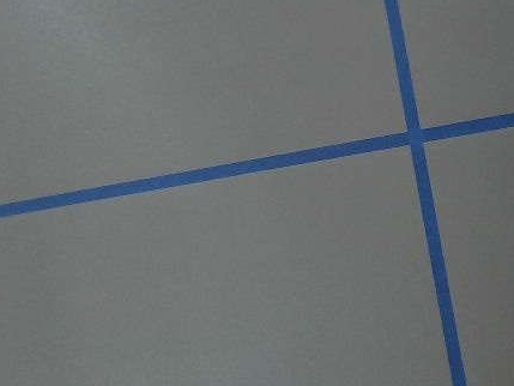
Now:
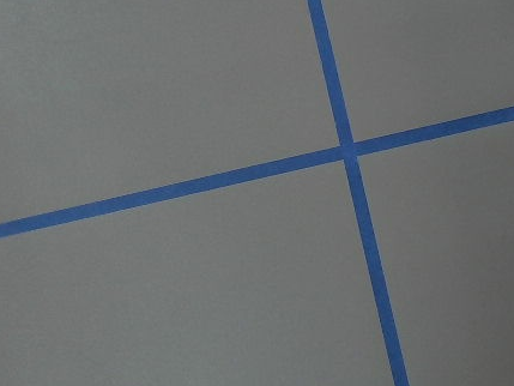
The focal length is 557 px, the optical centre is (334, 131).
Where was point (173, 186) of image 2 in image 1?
[249, 162]
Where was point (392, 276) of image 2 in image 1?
[452, 258]
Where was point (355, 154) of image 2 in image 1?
[421, 140]
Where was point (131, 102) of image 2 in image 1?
[214, 82]
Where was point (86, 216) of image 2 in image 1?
[169, 185]
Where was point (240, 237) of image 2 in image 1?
[309, 213]
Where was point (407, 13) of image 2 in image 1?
[479, 7]
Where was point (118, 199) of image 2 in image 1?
[198, 171]
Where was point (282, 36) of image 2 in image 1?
[357, 25]
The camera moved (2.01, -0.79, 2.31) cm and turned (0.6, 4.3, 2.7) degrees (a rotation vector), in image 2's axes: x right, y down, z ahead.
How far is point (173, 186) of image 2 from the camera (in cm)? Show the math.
Match in image 1: (249, 162)
Lens distortion: small
Without the rotation = (249, 162) rotated by (-0.6, -4.3, -2.7) degrees = (207, 173)
Shift in x = 207 - 173 = 34 px
Pixels from centre = 207 - 334 = -127 px
Depth = (focal length * move right - pixels from centre * move ahead) / shift = (557 * 2.01 - (-127) * 2.31) / 34 = (1119.57 - (-293.37)) / 34 = 1412.94 / 34 = 41.6 cm
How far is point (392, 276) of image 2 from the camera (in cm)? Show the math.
Match in image 1: (452, 258)
Lens distortion: small
Without the rotation = (452, 258) rotated by (-0.6, -4.3, -2.7) degrees = (415, 258)
Shift in x = 415 - 392 = 23 px
Pixels from centre = 415 - 334 = 81 px
Depth = (focal length * move right - pixels from centre * move ahead) / shift = (557 * 2.01 - 81 * 2.31) / 23 = (1119.57 - 187.11) / 23 = 932.46 / 23 = 40.5 cm
